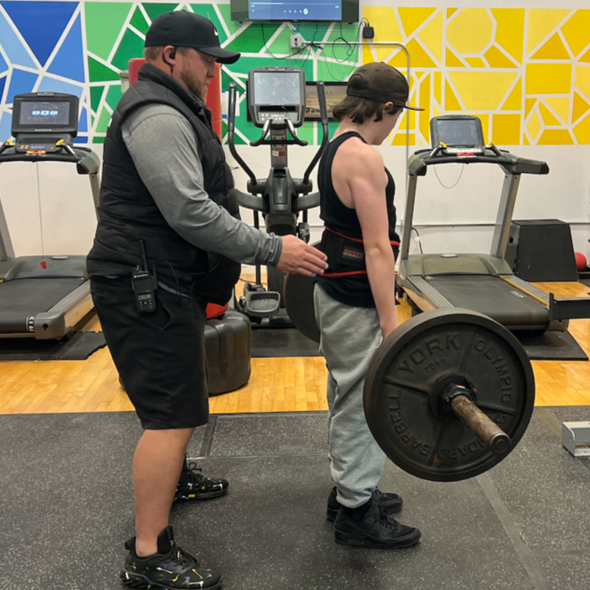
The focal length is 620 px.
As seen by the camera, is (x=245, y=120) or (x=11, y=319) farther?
(x=245, y=120)

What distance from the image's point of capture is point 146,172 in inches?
61.6

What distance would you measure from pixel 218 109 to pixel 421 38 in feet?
10.1

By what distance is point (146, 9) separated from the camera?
5.62 m

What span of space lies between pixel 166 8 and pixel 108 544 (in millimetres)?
5008

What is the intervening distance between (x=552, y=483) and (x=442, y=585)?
805 millimetres

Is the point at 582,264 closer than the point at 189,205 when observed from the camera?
No

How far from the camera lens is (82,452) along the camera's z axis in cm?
268

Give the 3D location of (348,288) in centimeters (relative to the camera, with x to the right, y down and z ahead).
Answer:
(16, -2, 187)

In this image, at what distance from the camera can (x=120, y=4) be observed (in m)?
5.59

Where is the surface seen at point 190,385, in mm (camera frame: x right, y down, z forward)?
(-297, 257, 1765)

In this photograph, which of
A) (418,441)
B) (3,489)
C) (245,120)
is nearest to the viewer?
(418,441)

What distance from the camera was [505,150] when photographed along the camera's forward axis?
20.0 feet

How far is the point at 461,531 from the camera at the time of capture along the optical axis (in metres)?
2.10

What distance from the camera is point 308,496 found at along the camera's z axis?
2.33 meters

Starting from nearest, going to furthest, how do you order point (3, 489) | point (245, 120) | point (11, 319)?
1. point (3, 489)
2. point (11, 319)
3. point (245, 120)

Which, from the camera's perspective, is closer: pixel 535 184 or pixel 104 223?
pixel 104 223

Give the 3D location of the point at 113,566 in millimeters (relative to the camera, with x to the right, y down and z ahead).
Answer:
(-572, 855, 1947)

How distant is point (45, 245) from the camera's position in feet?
19.8

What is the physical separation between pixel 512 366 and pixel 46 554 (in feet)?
5.15

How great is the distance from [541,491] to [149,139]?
1899mm

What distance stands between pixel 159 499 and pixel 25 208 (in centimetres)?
490

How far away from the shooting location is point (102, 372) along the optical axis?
12.2 ft
